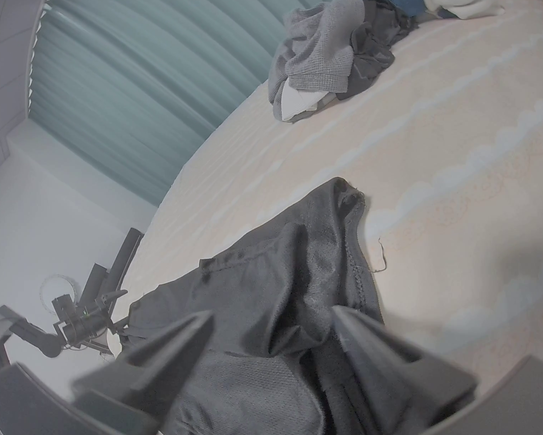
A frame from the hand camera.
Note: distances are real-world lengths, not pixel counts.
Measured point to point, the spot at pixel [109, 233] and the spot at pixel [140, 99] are 1.7 meters apart.
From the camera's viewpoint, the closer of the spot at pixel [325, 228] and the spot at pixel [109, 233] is the spot at pixel [325, 228].
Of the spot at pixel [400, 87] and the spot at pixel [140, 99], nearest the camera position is the spot at pixel [400, 87].
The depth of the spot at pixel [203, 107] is 1.4 meters.
